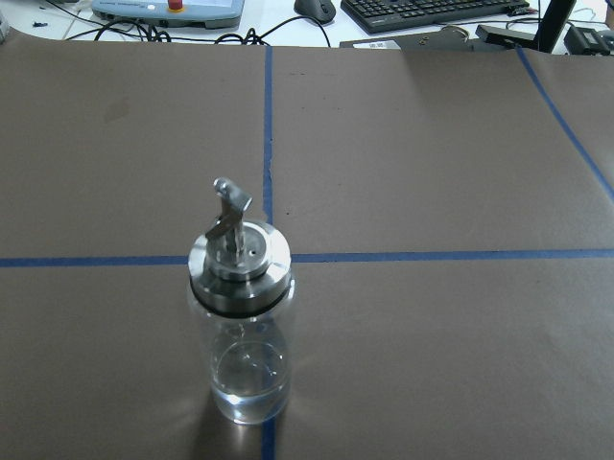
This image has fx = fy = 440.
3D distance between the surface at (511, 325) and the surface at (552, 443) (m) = 0.099
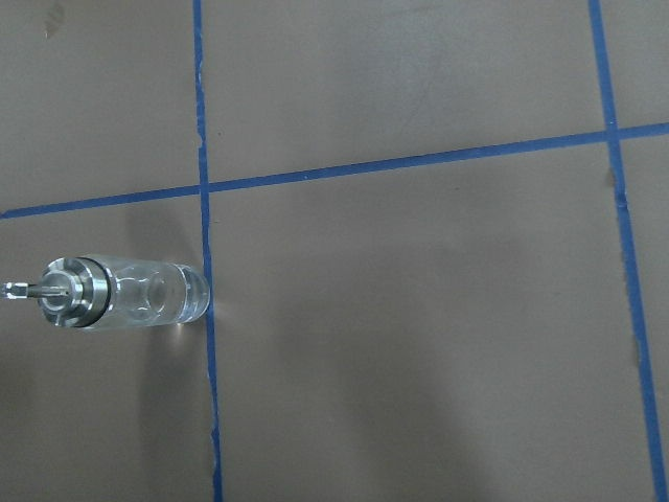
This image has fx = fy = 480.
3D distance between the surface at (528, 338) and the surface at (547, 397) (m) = 0.054
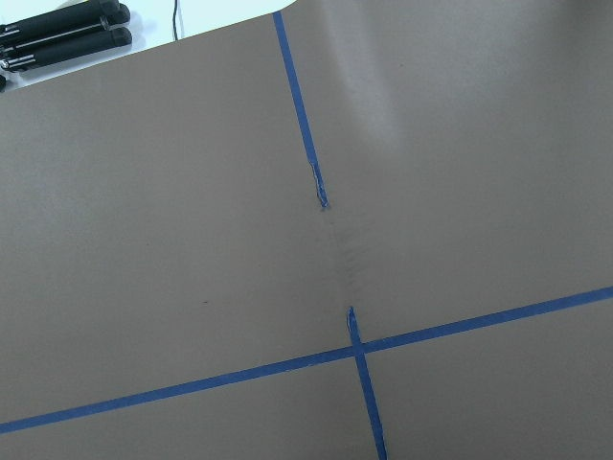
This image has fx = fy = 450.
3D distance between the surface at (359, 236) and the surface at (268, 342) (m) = 0.141
